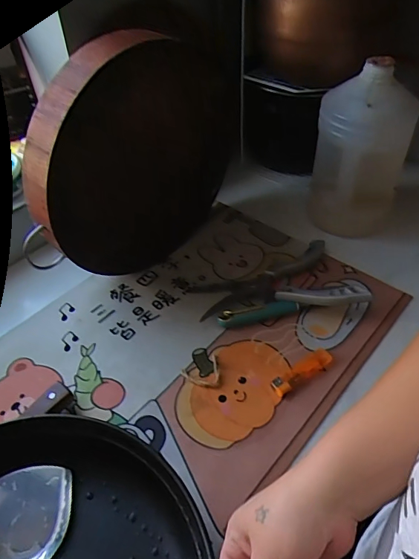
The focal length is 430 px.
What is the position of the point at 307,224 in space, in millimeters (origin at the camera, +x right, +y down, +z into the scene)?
(163, -92, 708)

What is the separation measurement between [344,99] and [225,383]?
16.25 inches

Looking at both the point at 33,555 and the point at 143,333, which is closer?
the point at 33,555

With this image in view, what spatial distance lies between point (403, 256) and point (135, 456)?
49.3cm

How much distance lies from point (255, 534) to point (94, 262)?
0.38 m

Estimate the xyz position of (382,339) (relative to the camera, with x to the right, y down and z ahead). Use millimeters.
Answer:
(227, 79, 561)

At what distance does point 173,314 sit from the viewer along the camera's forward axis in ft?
1.96

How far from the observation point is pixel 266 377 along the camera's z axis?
523 millimetres

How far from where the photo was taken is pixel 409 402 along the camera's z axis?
0.30 metres

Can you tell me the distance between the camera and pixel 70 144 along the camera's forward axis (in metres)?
0.46

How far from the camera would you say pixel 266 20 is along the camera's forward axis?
635mm

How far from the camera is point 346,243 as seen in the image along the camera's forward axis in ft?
2.27

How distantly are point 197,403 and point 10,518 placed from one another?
0.711 feet

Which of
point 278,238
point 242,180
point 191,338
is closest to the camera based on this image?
point 191,338

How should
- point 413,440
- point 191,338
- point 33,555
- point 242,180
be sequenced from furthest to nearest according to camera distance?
point 242,180 > point 191,338 > point 33,555 > point 413,440

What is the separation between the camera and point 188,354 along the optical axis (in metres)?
0.55

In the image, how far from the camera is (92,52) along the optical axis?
1.466 feet

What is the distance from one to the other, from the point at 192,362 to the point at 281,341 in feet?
0.39

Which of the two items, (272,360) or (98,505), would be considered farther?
(272,360)

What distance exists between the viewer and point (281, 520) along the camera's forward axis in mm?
287

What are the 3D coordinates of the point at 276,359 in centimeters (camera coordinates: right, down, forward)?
(8.5, 10.1, 54.1)

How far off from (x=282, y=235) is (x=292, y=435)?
347 mm

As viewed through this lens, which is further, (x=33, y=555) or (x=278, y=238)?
(x=278, y=238)
